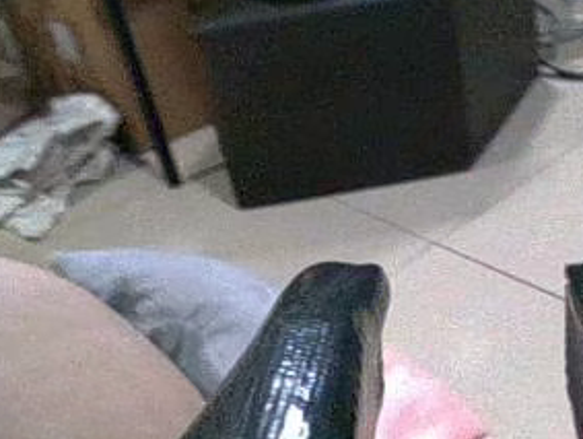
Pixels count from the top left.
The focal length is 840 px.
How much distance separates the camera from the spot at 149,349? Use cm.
around 46.9 cm
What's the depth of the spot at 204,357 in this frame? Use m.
around 0.507 m
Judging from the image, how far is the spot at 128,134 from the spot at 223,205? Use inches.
around 11.2 in
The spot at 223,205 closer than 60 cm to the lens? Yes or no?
no
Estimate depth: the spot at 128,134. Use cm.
around 146.3 cm
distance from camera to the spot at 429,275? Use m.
around 1.025 m
